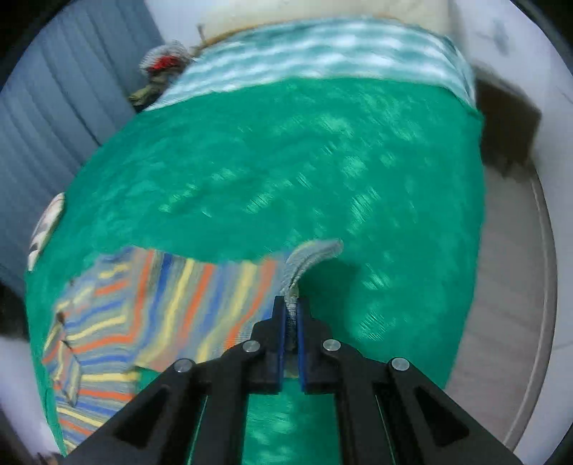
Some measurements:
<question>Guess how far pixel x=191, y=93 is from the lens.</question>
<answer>The depth is 799 mm.</answer>
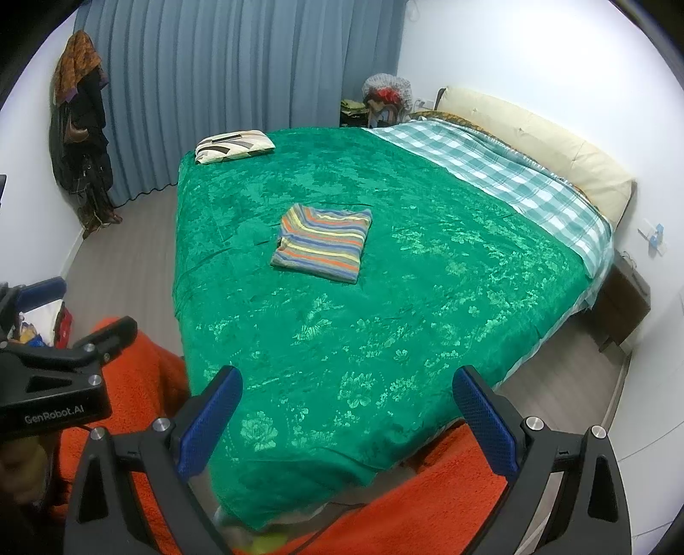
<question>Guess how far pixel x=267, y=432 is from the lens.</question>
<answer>The depth is 297 mm.</answer>
